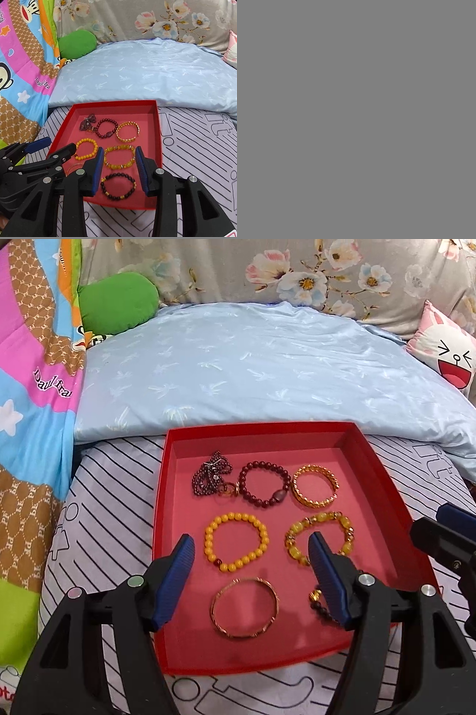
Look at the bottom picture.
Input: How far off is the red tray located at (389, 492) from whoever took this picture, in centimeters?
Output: 20.8 centimeters
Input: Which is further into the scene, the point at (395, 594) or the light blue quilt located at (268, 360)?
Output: The light blue quilt located at (268, 360)
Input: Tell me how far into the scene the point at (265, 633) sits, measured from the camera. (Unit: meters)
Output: 0.160 meters
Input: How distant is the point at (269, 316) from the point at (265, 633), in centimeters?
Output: 88.7 centimeters
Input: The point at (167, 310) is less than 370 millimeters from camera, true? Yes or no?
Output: No
